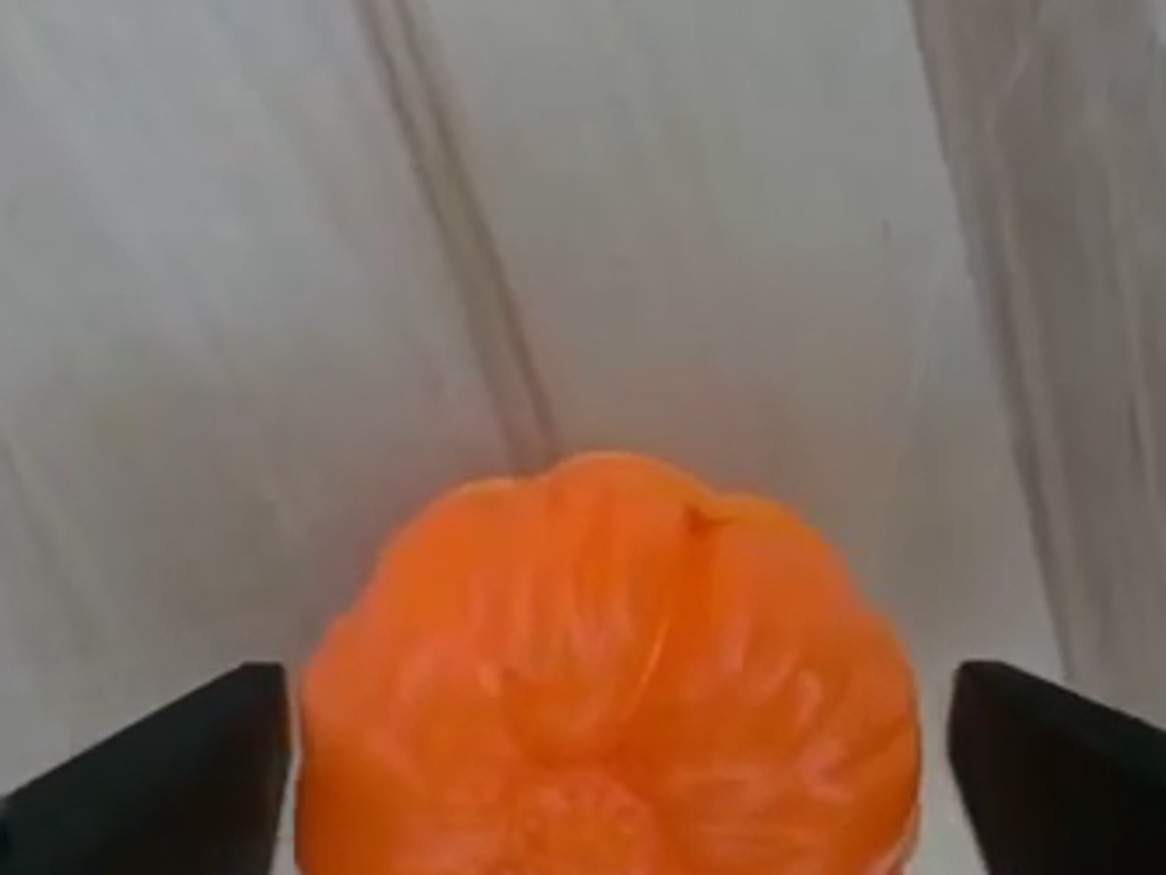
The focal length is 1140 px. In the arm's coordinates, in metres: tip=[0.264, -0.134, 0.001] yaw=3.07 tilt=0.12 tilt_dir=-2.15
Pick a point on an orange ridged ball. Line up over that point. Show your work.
Orange ridged ball: pixel (607, 771)
Going straight down, the gripper lands at: (632, 722)
Error right in the image: about -0.006 m
Error up in the image: about 0.009 m, after correcting for the viewing angle (in raw pixels, the point is below the landing spot)
Image right, in the arm's axes = (cos(yaw), sin(yaw)) = (cos(3.07), sin(3.07)) = (-0.997, 0.072)
Image up, in the arm's axes = (-sin(yaw), cos(yaw)) = (-0.072, -0.997)
Move = error right * image right + error up * image up = -0.006 * (-0.997, 0.072) + 0.009 * (-0.072, -0.997) = (0.005, -0.009) m
Goal = tip + move = (0.264, -0.134) + (0.005, -0.009) = (0.269, -0.143) m
Distance to move = sqrt(0.005^2 + (-0.009)^2) = 0.010 m
Lined up before moving (within 0.02 m)? 0.010 < 0.02, so yes
